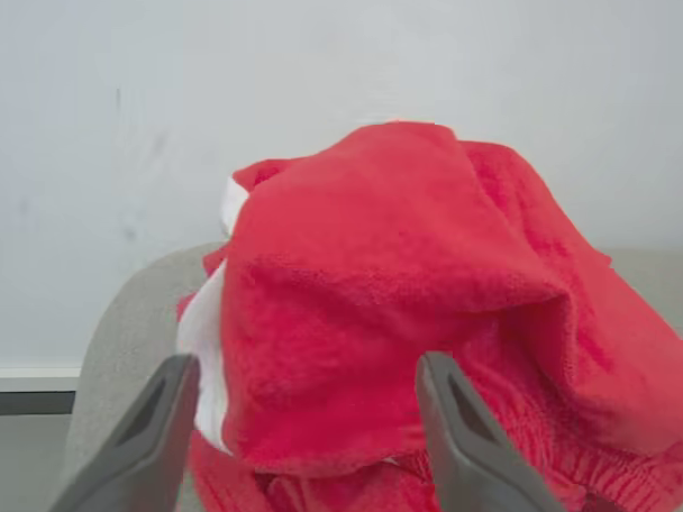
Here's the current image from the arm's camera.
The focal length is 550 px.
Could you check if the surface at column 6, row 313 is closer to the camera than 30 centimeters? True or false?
false

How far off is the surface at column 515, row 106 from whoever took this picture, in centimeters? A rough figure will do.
approximately 51 centimeters

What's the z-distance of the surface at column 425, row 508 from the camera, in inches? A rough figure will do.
approximately 6 inches

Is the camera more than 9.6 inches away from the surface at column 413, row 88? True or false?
true

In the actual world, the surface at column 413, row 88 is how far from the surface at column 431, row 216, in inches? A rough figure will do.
approximately 14 inches

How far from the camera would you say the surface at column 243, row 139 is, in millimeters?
approximately 490 millimeters

